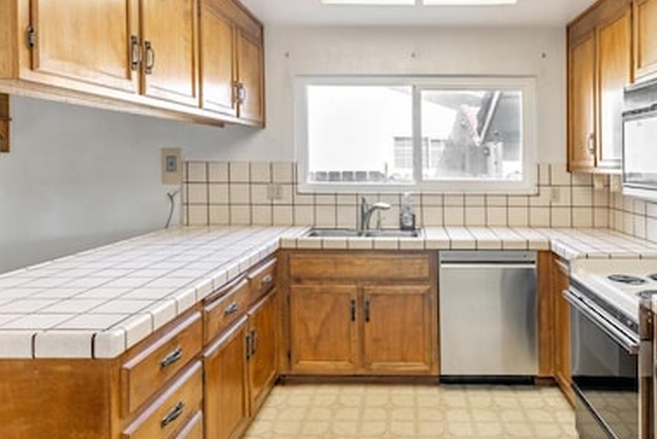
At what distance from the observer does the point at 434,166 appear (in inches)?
156

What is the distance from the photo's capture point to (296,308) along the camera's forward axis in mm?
3471

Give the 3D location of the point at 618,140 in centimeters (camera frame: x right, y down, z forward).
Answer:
(149, -41, 293)

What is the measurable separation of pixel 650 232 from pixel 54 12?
2.91 meters

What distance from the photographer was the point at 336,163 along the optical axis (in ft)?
13.3

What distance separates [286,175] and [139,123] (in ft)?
3.28

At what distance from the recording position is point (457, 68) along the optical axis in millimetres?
3859

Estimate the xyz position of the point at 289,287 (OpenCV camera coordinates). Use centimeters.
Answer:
(-21, 39, 346)

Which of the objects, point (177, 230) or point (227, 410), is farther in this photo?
point (177, 230)

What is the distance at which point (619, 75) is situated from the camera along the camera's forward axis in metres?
2.90

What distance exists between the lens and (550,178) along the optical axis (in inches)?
151

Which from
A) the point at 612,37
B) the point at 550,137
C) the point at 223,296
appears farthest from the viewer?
the point at 550,137

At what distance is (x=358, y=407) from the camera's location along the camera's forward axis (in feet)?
10.3

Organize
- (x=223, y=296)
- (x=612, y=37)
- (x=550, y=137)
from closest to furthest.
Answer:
(x=223, y=296) → (x=612, y=37) → (x=550, y=137)

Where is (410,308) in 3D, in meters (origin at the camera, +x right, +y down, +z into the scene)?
(0.48, 0.51, 3.39)

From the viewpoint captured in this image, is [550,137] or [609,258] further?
[550,137]

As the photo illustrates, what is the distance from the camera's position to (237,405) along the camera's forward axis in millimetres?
2632

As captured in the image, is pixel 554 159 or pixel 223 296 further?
pixel 554 159

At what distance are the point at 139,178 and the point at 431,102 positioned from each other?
1987 mm

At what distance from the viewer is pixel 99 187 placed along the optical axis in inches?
162

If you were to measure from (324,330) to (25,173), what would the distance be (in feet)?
7.48

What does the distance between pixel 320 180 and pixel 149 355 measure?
245 centimetres

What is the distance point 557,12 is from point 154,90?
2.34 m
